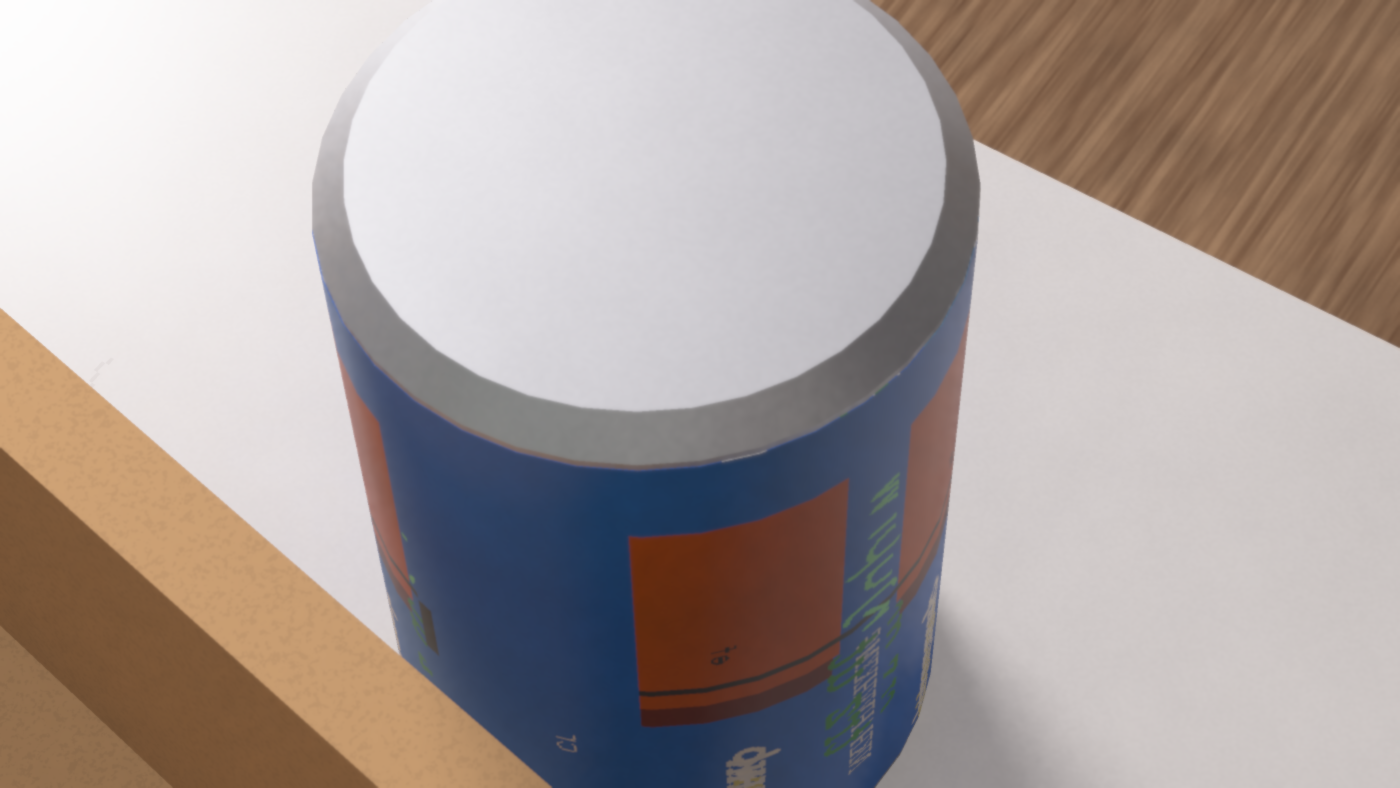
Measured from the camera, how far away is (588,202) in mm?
314

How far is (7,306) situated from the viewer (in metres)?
0.443

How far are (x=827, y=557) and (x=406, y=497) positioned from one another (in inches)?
1.90

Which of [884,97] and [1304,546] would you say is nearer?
[884,97]

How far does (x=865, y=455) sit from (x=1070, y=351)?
5.05 inches

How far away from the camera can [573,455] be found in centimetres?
30.0

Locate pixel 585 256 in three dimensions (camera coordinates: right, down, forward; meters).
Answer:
(-0.012, -0.015, 0.310)

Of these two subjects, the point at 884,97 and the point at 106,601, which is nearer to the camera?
the point at 884,97

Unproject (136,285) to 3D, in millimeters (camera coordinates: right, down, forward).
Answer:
(-87, -17, 445)

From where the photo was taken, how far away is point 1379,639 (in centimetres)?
40.8

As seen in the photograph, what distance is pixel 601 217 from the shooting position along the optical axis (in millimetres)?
313

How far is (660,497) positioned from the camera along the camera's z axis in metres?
0.305

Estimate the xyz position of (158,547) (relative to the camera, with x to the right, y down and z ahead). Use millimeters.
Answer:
(-62, 18, 331)

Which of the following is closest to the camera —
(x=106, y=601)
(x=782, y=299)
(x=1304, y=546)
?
(x=782, y=299)

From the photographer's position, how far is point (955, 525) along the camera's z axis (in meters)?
0.419

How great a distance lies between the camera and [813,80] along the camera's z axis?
32.3 cm

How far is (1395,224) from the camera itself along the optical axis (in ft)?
3.994

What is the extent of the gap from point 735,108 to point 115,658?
0.112m

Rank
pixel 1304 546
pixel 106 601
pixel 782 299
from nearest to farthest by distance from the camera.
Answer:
pixel 782 299 → pixel 106 601 → pixel 1304 546

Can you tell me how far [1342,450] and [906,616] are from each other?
9.7 cm

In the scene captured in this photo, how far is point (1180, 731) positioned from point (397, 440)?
135 mm

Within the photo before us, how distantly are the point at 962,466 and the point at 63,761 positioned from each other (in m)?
0.135

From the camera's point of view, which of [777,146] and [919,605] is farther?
[919,605]
